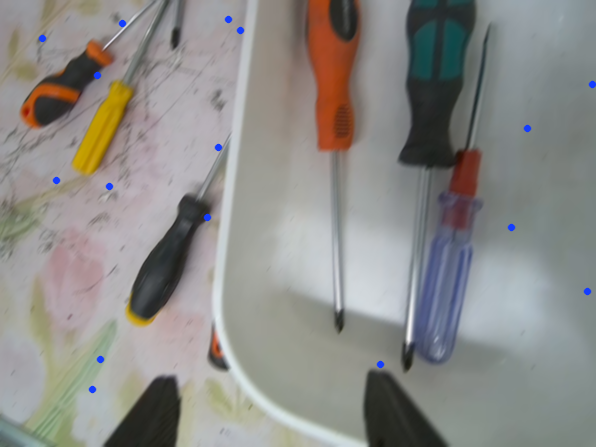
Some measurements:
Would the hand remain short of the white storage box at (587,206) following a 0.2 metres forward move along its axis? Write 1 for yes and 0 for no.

0

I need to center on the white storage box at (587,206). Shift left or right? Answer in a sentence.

I'd say right.

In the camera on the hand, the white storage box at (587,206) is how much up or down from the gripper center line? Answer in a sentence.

Offset is 0.007 metres up.

